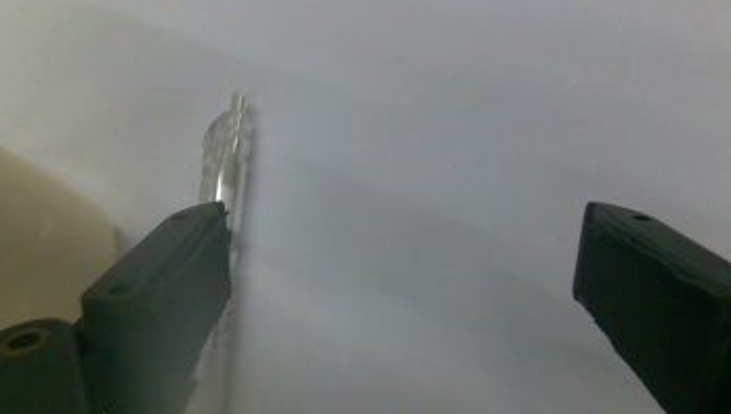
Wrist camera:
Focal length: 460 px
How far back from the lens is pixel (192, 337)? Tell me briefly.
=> Around 8.1 cm.
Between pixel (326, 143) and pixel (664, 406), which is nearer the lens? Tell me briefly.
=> Pixel (664, 406), by the look of it.
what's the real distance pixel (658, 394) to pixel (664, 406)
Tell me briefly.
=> Around 0.2 cm.
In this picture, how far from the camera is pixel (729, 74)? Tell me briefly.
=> The depth is 14.8 cm.
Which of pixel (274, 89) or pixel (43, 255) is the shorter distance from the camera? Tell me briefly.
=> Looks like pixel (43, 255).
